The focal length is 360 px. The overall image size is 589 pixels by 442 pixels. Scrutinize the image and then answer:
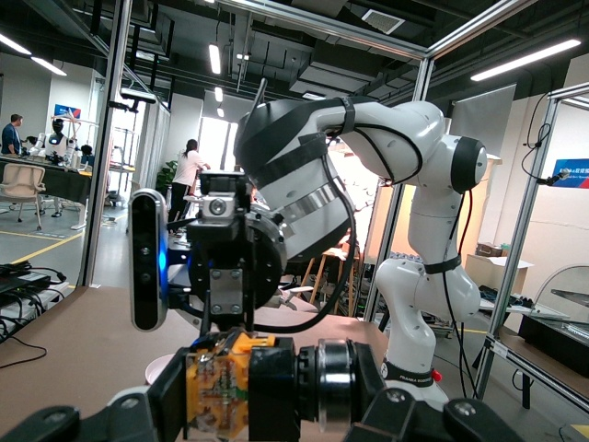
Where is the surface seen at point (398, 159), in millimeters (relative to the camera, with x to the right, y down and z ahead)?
(168, -108, 593)

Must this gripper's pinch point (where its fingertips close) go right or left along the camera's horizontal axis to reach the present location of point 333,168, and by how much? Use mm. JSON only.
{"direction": "right", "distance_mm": 54}

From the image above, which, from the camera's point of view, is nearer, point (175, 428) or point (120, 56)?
point (175, 428)

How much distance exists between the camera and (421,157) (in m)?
0.599

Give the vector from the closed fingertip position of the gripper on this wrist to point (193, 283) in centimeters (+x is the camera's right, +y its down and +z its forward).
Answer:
(-7.7, -1.3, 13.6)

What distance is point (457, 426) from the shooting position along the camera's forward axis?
0.314ft

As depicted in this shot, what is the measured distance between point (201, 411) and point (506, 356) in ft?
6.270

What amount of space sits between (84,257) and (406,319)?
117.3 centimetres

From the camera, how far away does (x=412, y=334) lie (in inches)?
34.04

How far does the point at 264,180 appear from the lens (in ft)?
1.365

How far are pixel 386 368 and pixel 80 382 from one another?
730mm

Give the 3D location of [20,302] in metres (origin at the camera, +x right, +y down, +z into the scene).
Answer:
(-0.836, 0.235, 1.067)

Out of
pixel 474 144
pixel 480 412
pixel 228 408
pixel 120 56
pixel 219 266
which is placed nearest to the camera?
pixel 480 412

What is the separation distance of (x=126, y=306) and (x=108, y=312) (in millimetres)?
84

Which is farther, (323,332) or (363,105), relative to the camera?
(323,332)

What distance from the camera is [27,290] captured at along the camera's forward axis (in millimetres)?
1136

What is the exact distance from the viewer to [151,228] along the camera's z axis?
279mm

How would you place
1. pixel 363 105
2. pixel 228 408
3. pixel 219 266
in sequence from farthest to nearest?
pixel 363 105
pixel 219 266
pixel 228 408

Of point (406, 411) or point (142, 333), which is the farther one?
point (142, 333)

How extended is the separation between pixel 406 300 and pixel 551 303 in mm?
1386

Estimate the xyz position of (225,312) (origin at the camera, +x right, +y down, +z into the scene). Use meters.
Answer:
(-0.058, 0.071, 0.289)

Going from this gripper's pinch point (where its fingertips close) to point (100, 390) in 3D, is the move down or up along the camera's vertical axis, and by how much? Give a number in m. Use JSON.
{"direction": "down", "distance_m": 0.312}

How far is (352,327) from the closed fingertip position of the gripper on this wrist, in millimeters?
1404

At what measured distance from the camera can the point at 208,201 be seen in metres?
0.275

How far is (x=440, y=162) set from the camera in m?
0.655

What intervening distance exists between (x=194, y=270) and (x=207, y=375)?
180 millimetres

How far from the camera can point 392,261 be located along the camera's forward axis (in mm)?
934
